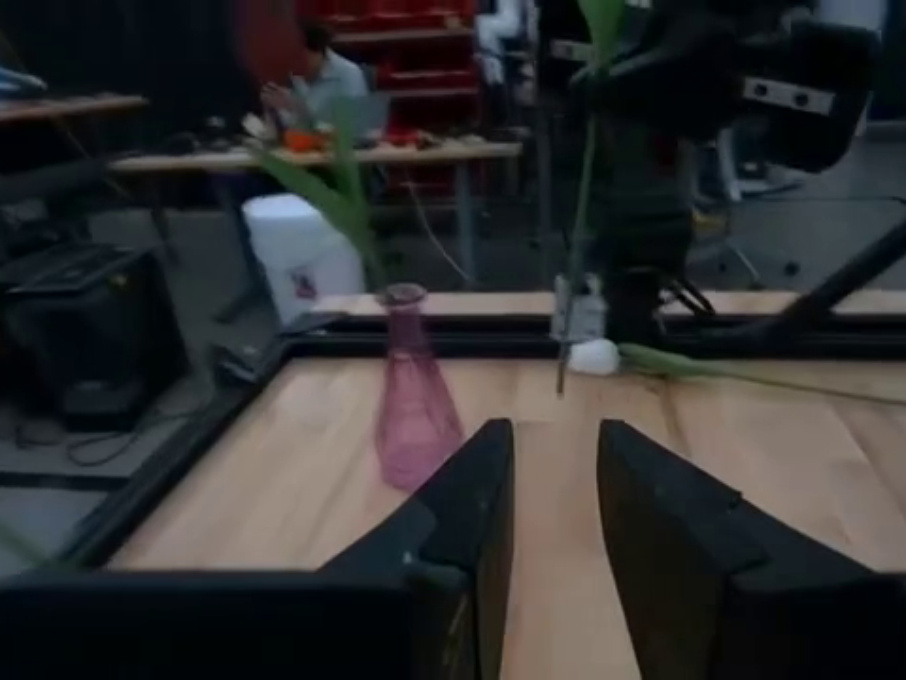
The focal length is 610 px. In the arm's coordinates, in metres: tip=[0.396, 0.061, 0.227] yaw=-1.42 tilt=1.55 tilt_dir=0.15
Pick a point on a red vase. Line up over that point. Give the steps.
Red vase: pixel (418, 437)
Going straight down, the gripper lands: below the image
Offset right in the image ≈ -0.083 m
Offset up in the image ≈ 0.296 m
Image right, in the arm's axes = (cos(yaw), sin(yaw)) = (cos(-1.42), sin(-1.42)) = (0.150, -0.989)
Image up, in the arm's axes = (-sin(yaw), cos(yaw)) = (0.989, 0.150)
Move = offset right × image right + offset up × image up = -0.083 × (0.150, -0.989) + 0.296 × (0.989, 0.150) = (0.280, 0.126) m
New position = tip + move = (0.396, 0.061) + (0.280, 0.126) = (0.676, 0.187) m
Length of the move = √(0.280² + 0.126²) = 0.307 m
Lined up already (within 0.02 m)? 0.307 ≥ 0.02, so no
